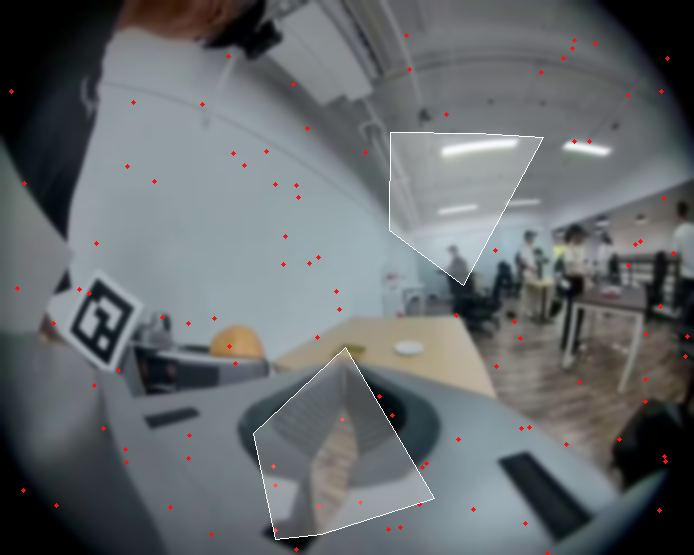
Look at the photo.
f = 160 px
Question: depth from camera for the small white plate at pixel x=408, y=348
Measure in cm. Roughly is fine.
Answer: 78

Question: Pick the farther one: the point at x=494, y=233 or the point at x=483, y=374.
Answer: point at x=494, y=233

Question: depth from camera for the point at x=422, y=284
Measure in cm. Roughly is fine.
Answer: 357

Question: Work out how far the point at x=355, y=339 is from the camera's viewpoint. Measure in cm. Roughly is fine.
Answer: 101

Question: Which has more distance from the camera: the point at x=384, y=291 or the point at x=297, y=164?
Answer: point at x=384, y=291

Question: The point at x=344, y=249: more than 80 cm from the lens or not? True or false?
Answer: true

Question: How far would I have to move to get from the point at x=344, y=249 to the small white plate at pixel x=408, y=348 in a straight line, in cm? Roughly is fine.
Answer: 107

